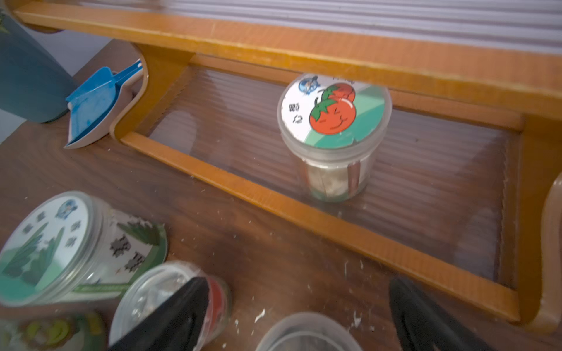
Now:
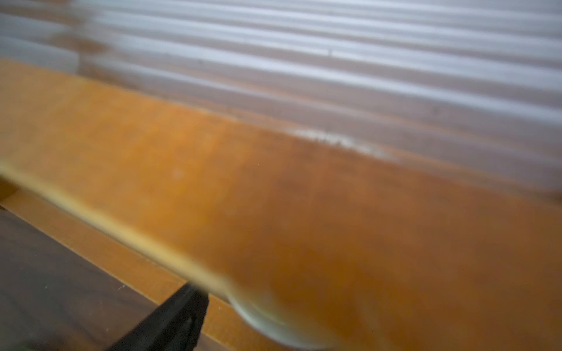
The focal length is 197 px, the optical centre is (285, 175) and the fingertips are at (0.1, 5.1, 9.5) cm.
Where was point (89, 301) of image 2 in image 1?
[184, 197]
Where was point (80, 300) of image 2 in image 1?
[178, 197]
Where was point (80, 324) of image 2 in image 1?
[181, 210]
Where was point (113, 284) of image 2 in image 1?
[198, 189]
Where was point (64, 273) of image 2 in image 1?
[165, 183]
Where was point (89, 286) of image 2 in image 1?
[183, 190]
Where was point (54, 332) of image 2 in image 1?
[166, 214]
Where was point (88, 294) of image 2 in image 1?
[183, 194]
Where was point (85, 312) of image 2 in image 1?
[182, 203]
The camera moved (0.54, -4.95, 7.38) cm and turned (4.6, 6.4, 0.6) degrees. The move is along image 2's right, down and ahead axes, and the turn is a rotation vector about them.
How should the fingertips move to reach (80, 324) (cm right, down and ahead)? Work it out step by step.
Same point in image 1: (181, 210)
Lens distortion: small
Without the rotation = (181, 210) rotated by (-4.6, -6.4, -0.6) degrees = (149, 231)
Parallax in y = 231 − 324 = -93 px
Pixels from centre = 231 − 175 = 56 px
Depth = (focal length × move down − pixels from centre × move ahead) / parallax = (197 × (-4.95) − 56 × 7.38) / (-93) = (-975.15 − 413.28) / (-93) = -1388.43 / (-93) = 14.9 cm
Right of the camera ≈ -15.5 cm
Down from the camera ≈ 10.5 cm
From the fingertips = (right, down, depth) − fingertips = (-15.5, 10.5, 14.9) − (0.1, 5.1, 9.5) = (-15.6, 5.4, 5.4) cm
Between the fingers? no
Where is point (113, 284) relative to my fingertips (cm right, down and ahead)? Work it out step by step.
Same point in image 1: (198, 189)
Lens distortion: small, but non-square pixels can throw off triangulation
Estimated depth ≈ 17.1 cm
Right of the camera ≈ -15.0 cm
Down from the camera ≈ 8.8 cm
From the fingertips = (right, down, depth) − fingertips = (-15.0, 8.8, 17.1) − (0.1, 5.1, 9.5) = (-15.1, 3.7, 7.6) cm
Between the fingers? no
